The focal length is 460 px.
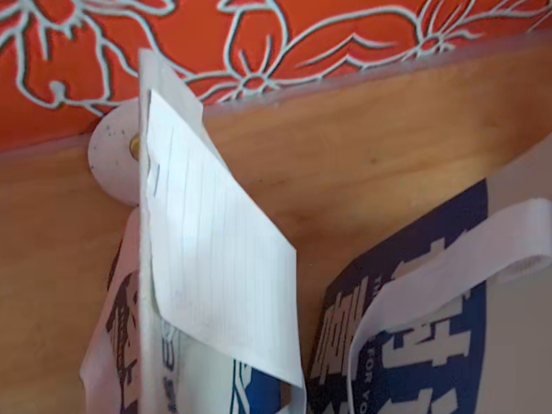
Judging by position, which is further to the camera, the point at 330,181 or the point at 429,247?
the point at 330,181

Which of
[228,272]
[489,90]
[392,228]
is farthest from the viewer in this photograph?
[489,90]

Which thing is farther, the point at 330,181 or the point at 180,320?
the point at 330,181

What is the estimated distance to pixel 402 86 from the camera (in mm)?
567

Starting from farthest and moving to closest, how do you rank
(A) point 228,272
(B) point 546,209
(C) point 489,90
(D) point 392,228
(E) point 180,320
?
1. (C) point 489,90
2. (D) point 392,228
3. (B) point 546,209
4. (A) point 228,272
5. (E) point 180,320

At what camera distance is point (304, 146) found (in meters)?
0.502

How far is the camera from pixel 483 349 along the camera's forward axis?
20.4 cm

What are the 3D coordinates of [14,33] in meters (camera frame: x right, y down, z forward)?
(-0.225, -0.138, 0.376)

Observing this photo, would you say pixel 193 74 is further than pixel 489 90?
No

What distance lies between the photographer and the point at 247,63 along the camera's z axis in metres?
0.512

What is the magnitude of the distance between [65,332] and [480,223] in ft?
1.037

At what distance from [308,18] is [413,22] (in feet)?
0.465

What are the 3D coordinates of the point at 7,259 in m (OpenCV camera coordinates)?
(-0.242, 0.044, 0.384)

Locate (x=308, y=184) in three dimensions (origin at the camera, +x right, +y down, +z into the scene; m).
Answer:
(0.030, -0.020, 0.478)

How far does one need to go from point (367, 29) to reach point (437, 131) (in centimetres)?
13.2

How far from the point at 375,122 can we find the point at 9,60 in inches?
14.70

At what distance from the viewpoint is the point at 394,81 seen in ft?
1.869

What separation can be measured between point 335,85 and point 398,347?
376 mm

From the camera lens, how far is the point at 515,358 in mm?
187

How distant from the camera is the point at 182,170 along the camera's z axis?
15.3cm

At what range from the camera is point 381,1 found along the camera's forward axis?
0.525m

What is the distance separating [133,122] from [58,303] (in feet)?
0.618

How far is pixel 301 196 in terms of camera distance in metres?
0.469
